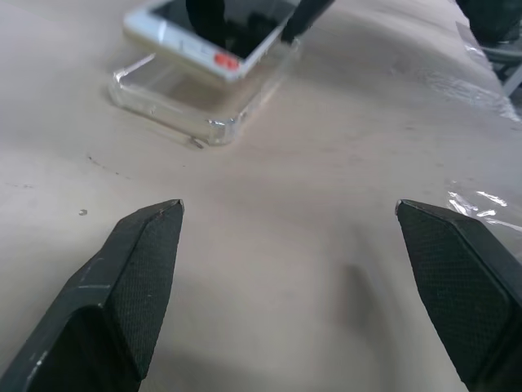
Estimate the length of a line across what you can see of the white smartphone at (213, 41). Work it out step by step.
Real size: about 6.3 cm
Opposite edges: (138, 41), (275, 41)
Size in the image = 275 - 138 = 137 px
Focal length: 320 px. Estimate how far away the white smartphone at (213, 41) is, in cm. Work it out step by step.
Depth = focal length * real size / size in the image = 320 * 6.3 / 137 = 14.7 cm
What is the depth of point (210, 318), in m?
0.09
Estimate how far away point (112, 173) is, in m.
0.11
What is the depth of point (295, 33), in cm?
16.9
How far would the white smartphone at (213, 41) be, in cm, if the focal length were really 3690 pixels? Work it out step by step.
Depth = focal length * real size / size in the image = 3690 * 6.3 / 137 = 169.7 cm
